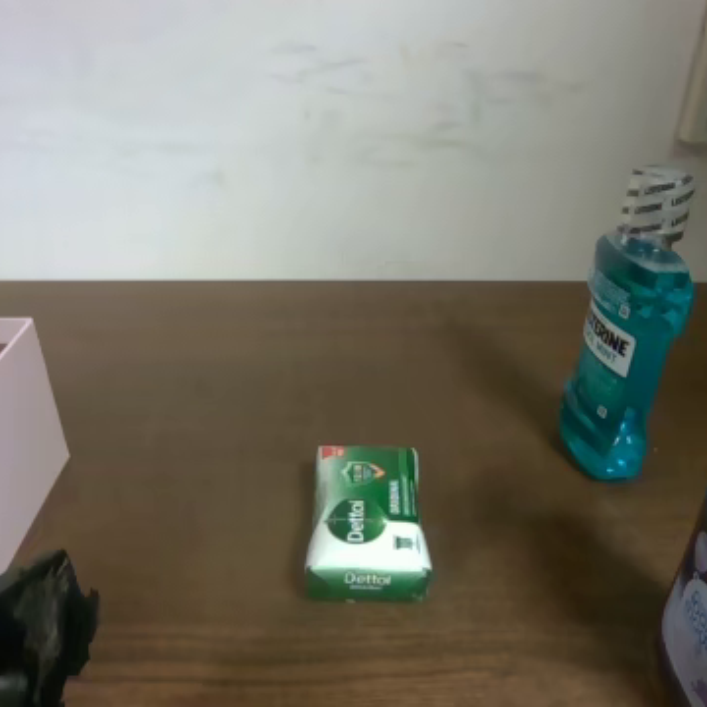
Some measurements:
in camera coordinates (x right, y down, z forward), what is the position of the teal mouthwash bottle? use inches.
(5.1, -1.4, 13.0)
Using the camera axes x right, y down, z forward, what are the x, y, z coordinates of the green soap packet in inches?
(-0.3, 3.8, 11.2)
